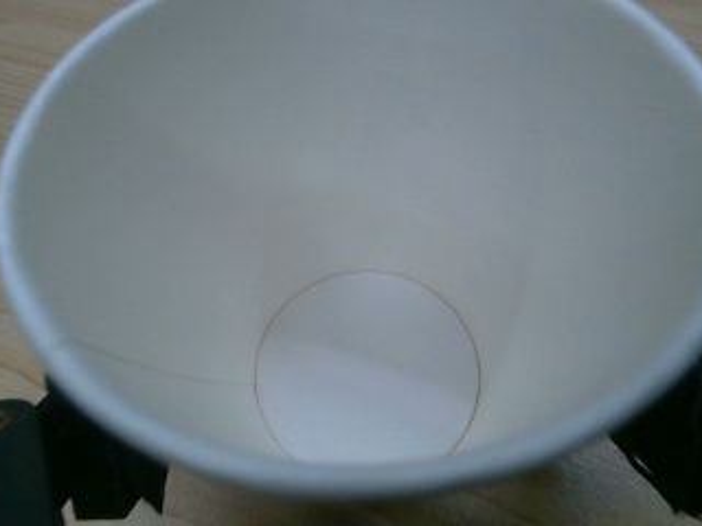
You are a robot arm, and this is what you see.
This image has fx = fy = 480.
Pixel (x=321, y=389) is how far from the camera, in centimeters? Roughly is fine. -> Approx. 11 cm
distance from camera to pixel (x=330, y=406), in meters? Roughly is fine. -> Approx. 0.11 m
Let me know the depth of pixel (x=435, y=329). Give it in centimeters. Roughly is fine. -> Approx. 11 cm
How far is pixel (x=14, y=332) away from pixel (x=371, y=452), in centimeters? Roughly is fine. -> Approx. 10 cm
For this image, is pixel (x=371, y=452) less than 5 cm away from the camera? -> Nope
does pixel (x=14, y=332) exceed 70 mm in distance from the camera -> Yep
